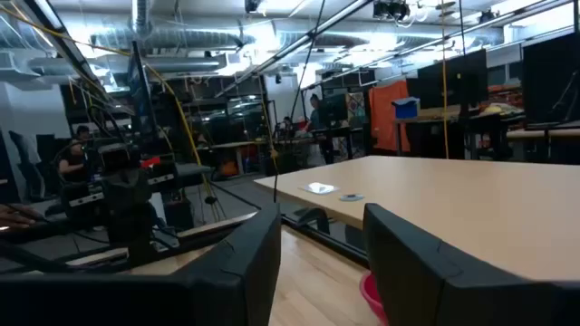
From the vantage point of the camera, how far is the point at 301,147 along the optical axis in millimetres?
5211

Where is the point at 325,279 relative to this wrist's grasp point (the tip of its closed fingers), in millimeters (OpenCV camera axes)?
(47, 176, 388)

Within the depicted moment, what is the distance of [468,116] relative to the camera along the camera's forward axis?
8.326 feet

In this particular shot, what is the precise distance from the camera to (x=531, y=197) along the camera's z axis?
638 mm

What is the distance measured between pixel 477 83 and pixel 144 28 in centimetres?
390.0

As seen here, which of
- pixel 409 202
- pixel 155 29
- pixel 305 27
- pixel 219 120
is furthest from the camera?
pixel 219 120

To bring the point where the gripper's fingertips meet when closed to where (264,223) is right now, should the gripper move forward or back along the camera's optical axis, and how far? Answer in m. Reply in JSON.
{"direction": "back", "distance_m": 0.023}

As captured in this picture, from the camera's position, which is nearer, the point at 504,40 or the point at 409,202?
the point at 409,202

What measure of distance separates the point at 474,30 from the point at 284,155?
156.03 inches

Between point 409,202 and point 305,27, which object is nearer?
point 409,202

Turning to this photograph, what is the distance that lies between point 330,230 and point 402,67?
5.907 m

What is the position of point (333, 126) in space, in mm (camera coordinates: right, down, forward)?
(697, -641, 4981)

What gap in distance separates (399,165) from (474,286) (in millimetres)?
1304

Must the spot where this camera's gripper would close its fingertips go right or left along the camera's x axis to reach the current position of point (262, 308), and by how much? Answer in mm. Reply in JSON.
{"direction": "left", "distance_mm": 19}

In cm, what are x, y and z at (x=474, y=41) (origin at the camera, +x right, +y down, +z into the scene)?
(324.7, -219.0, 518.1)

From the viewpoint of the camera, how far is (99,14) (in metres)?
3.781

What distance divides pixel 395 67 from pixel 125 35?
15.517 feet

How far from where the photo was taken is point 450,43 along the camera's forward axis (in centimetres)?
528.2

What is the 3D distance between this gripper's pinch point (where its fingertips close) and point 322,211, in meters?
0.703

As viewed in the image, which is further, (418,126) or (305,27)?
(305,27)

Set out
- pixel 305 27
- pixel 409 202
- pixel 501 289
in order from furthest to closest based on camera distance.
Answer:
1. pixel 305 27
2. pixel 409 202
3. pixel 501 289

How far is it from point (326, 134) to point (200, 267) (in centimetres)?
501.5

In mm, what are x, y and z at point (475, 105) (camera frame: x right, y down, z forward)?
(1570, -503, 2498)

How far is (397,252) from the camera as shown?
0.258 feet

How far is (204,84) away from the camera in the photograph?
564.0 cm

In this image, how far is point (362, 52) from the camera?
578.2cm

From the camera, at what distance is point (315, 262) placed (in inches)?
22.33
